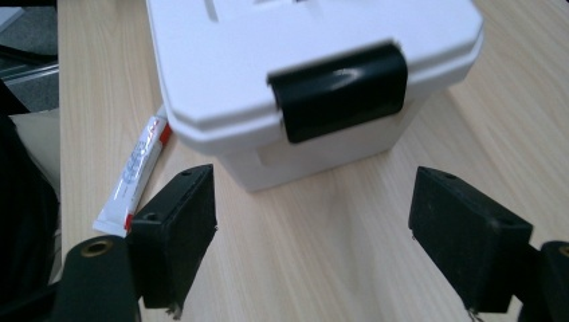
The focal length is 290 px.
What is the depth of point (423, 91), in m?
0.166
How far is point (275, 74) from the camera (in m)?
0.147
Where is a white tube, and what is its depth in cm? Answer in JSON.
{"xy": [112, 223], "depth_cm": 26.4}
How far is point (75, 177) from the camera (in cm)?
29.4
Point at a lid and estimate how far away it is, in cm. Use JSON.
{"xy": [230, 42], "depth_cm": 15.7}
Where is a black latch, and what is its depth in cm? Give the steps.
Location: (334, 94)
Endpoints: (282, 109), (407, 75)
Apparent span = √((407 − 282)² + (109 − 75)²) = 130 px
Real span ≈ 6.6 cm
Depth = focal length × real span / apparent span = 290 × 6.6 / 130 = 14.7 cm
